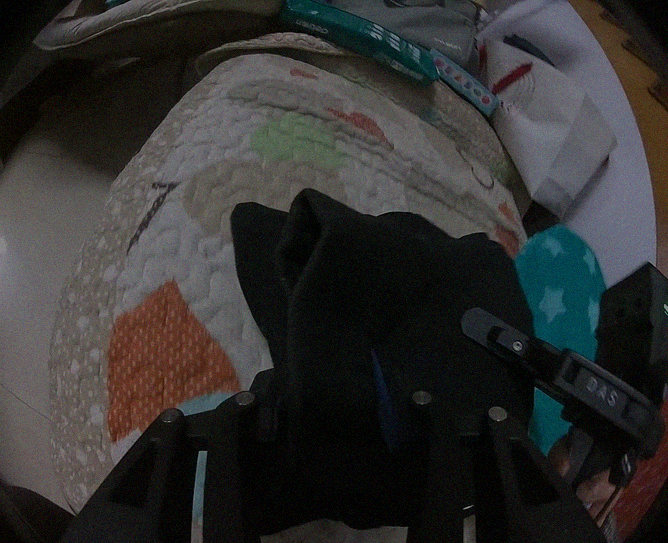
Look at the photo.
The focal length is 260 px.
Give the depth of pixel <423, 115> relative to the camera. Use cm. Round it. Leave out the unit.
43

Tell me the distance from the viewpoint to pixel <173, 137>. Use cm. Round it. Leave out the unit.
17

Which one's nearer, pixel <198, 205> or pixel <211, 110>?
pixel <198, 205>

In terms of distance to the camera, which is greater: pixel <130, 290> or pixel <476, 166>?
pixel <476, 166>

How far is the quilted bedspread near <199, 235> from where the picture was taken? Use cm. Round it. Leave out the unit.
15

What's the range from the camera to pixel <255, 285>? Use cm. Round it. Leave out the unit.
15

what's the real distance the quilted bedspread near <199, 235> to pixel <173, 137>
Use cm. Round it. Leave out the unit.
12

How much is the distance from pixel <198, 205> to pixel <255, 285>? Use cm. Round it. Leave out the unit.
7

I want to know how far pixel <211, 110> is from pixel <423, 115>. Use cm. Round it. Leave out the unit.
42

